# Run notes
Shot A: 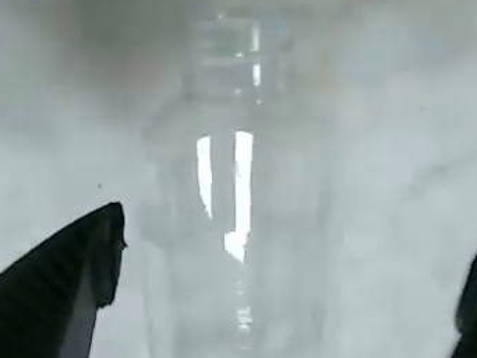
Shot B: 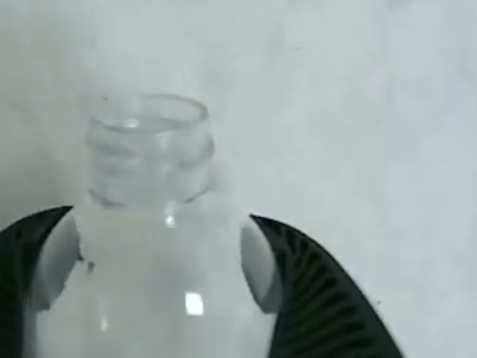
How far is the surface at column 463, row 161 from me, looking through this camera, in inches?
6.3 inches

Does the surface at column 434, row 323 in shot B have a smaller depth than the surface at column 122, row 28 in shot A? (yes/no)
No

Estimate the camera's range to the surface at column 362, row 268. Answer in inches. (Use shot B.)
6.2 inches

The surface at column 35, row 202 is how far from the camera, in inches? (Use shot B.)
5.8 inches

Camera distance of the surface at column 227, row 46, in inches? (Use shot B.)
5.9 inches

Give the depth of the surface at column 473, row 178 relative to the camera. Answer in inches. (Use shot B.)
6.3 inches

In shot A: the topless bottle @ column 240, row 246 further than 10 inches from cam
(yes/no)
No

